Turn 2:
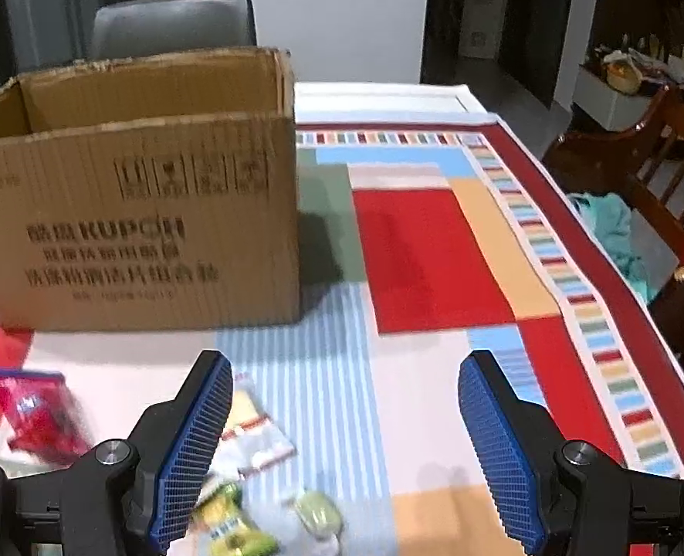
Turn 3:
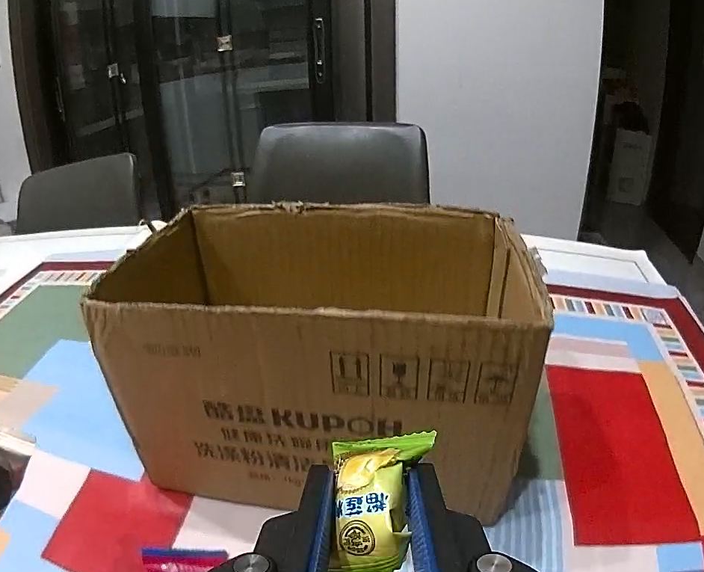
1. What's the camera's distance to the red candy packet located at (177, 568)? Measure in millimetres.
199mm
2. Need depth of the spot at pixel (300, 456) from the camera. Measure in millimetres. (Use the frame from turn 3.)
233mm
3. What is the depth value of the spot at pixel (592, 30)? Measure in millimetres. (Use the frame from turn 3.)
1049mm
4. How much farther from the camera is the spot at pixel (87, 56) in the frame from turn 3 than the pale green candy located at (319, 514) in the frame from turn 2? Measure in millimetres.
1307mm
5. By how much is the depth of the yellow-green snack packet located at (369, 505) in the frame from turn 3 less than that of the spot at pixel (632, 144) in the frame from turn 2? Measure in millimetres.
587mm
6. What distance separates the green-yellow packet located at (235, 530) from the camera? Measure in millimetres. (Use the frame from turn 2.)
207mm
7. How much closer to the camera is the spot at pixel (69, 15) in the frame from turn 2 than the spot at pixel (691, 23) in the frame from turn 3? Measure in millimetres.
825mm
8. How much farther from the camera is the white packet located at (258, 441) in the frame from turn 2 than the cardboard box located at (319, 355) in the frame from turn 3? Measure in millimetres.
55mm
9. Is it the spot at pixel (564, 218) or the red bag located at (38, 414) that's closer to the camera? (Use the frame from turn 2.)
the red bag located at (38, 414)
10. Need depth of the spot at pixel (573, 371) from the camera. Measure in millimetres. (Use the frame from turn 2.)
295mm
